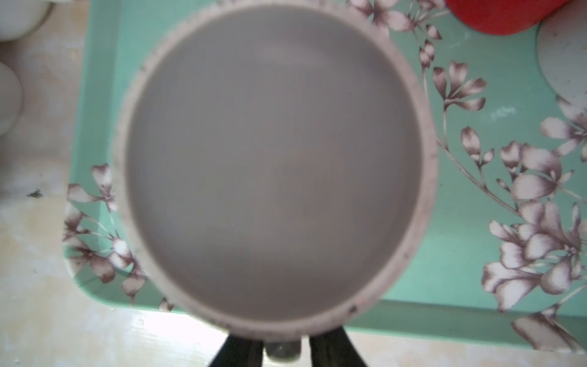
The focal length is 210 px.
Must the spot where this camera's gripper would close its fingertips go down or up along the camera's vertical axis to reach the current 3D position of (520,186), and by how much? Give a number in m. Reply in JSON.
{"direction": "up", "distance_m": 0.042}

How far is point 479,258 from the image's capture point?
0.499 feet

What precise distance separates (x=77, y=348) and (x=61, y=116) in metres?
0.180

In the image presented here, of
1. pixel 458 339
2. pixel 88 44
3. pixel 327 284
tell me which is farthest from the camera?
pixel 88 44

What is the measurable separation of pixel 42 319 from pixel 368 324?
10.15 inches

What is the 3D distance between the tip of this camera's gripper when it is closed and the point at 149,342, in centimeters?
14.6

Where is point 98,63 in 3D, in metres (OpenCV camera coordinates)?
(-0.150, -0.083, 0.164)

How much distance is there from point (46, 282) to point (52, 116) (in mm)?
131

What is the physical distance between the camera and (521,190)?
153 millimetres

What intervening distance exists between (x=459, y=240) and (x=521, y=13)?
0.501ft

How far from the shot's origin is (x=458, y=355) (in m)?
0.153

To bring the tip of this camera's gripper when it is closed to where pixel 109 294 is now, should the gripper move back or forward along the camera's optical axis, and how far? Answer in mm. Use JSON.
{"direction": "forward", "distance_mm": 56}

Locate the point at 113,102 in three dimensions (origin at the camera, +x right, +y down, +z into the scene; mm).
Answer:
(-143, -56, 171)

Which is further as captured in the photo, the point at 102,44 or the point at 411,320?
the point at 102,44

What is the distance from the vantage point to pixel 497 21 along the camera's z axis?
0.149 metres

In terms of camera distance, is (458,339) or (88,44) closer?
(458,339)

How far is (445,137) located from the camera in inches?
6.17

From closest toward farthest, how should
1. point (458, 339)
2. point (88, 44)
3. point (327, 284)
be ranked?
point (327, 284)
point (458, 339)
point (88, 44)

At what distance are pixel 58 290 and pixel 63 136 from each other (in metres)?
0.120

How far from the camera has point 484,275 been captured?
0.498ft

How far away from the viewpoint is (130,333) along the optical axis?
0.163 metres

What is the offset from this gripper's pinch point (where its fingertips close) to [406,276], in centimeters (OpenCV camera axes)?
(9.2, 2.2, 5.9)

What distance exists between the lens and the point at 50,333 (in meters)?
0.166

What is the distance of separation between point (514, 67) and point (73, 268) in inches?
14.13

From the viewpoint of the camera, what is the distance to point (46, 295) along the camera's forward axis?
168 millimetres

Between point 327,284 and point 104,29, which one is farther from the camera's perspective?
point 104,29

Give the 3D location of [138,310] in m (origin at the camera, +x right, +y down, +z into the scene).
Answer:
(-0.117, 0.102, 0.164)
